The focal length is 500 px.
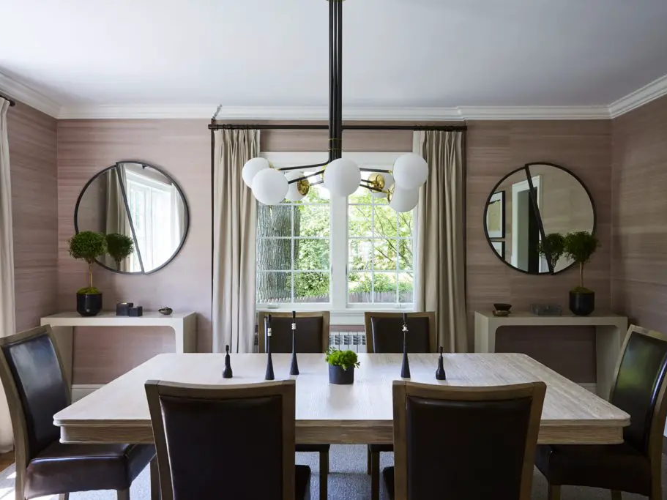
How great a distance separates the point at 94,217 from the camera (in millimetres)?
4253

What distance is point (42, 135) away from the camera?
4.03 metres

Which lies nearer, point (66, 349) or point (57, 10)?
point (57, 10)

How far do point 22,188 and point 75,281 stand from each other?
2.91 ft

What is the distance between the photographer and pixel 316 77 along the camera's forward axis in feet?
11.5

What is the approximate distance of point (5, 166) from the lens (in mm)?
3372

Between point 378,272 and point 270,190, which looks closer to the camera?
point 270,190

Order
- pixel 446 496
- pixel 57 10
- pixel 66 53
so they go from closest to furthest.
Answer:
pixel 446 496 < pixel 57 10 < pixel 66 53

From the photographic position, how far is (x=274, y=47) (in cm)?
299

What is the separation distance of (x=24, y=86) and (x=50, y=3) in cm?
151

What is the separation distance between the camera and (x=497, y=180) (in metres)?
4.24

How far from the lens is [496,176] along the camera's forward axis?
13.9ft

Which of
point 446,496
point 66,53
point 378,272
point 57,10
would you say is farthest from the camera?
point 378,272

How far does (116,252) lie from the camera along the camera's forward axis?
13.7ft

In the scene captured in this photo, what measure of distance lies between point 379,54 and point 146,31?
136 cm

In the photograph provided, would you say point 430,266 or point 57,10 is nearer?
point 57,10

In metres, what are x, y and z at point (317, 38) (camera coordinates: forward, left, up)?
(2.86, 0.09, 1.22)

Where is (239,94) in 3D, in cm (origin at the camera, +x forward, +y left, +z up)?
(389, 74, 121)

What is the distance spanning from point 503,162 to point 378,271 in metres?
1.42

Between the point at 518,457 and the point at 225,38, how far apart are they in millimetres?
2577

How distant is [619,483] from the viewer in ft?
6.74

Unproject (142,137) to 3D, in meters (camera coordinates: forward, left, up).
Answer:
(4.26, 1.63, 0.95)

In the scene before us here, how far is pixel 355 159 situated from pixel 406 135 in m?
0.49
